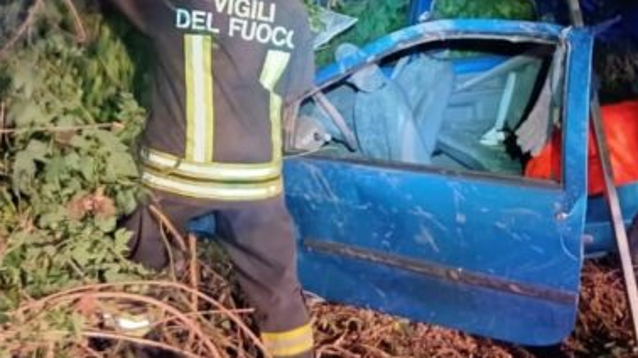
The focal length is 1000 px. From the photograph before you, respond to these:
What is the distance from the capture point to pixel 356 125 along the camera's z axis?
12.9 feet

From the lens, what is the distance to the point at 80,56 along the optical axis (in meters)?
3.33

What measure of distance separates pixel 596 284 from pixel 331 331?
48.5 inches

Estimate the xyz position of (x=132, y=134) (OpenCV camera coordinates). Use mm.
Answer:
(-623, -151, 3405)

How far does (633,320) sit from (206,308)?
1555 mm

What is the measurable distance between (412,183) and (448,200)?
15 centimetres

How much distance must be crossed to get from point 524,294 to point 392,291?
0.51m

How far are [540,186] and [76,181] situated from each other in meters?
1.55

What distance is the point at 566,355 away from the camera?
4068 mm

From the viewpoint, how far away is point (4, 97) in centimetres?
314

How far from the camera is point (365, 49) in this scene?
3.70 metres

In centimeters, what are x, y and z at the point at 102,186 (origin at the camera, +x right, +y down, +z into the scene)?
(-71, 2, 335)

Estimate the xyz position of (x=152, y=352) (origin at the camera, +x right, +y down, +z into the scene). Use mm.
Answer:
(-577, 602, 3579)

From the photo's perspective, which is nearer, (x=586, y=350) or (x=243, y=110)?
(x=243, y=110)

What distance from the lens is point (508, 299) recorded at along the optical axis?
3599 millimetres

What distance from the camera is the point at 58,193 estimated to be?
324 cm

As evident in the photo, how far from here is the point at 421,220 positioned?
11.9 ft

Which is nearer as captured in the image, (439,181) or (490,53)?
(439,181)

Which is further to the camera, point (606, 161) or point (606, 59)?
point (606, 59)

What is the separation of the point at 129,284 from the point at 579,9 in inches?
77.5

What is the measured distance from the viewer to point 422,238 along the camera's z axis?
12.0 ft
